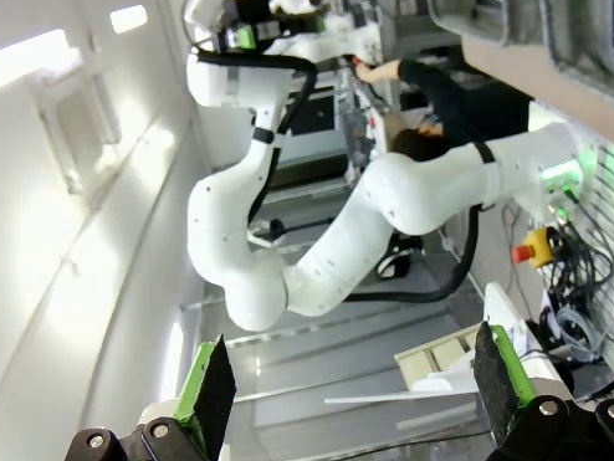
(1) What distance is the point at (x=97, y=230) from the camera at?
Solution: 8.6 feet
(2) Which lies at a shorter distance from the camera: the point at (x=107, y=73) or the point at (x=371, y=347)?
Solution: the point at (x=107, y=73)
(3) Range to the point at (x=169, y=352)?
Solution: 10.4 feet
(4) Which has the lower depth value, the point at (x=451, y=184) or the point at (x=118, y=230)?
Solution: the point at (x=451, y=184)
